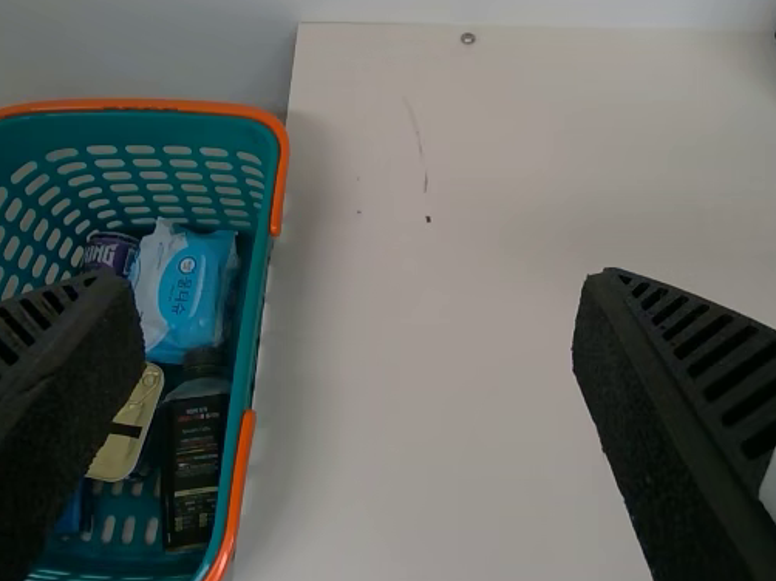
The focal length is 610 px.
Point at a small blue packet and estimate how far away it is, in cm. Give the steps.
Pixel: (181, 274)
Endpoints: (168, 362), (189, 232)
Apparent size = √((189 - 168)² + (362 - 232)²) = 132 px
Actual size ≈ 12.9 cm
Distance from the camera = focal length · actual size / apparent size = 610 · 12.9 / 132 = 59.6 cm
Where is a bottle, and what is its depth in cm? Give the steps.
Pixel: (195, 408)
Endpoints: (178, 548), (201, 347)
Apparent size = √((201 - 178)² + (548 - 347)²) = 202 px
Actual size ≈ 16.4 cm
Distance from the camera = focal length · actual size / apparent size = 610 · 16.4 / 202 = 49.5 cm
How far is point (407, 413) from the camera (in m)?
0.427
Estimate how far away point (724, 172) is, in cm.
52.5
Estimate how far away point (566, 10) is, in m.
0.585
